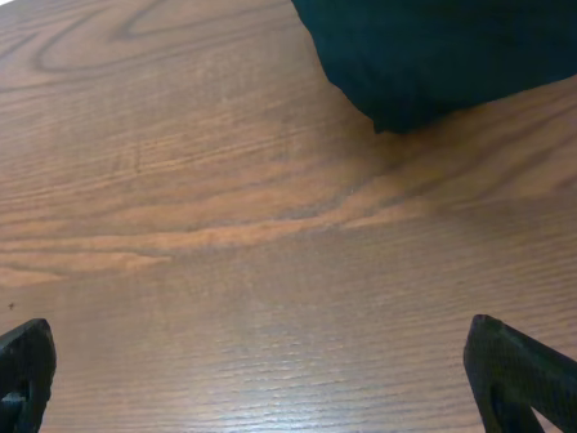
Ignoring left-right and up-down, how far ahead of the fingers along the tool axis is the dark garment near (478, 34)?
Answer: 0.232 m
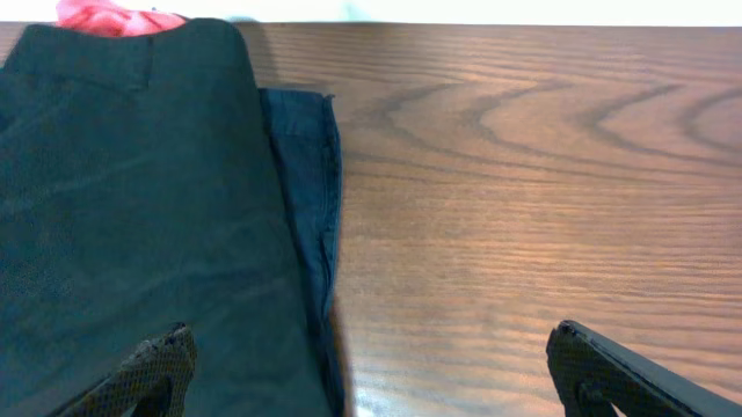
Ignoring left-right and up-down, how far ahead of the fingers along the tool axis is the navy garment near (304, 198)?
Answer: 0.187 m
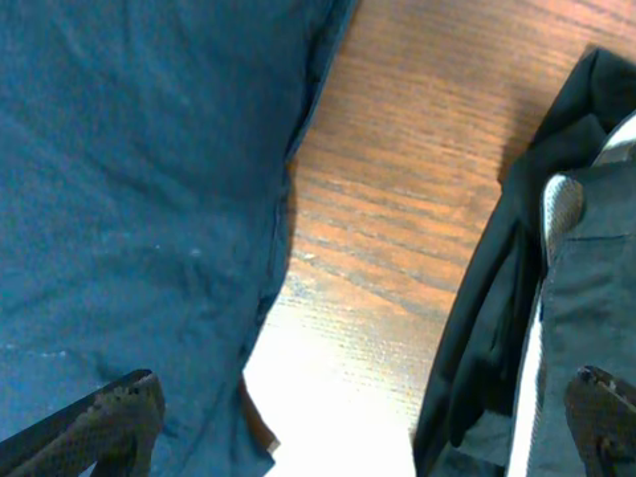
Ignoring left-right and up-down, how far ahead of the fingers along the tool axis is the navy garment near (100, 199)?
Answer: 0.089 m
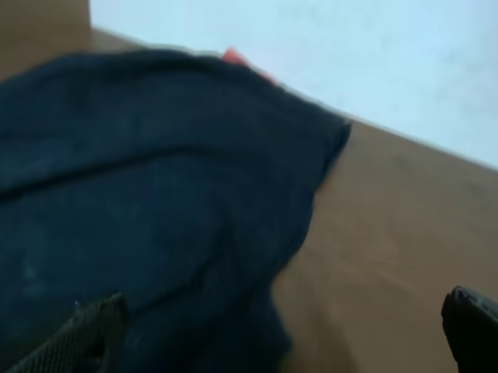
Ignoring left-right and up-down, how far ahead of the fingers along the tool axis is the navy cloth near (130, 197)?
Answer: 0.130 m
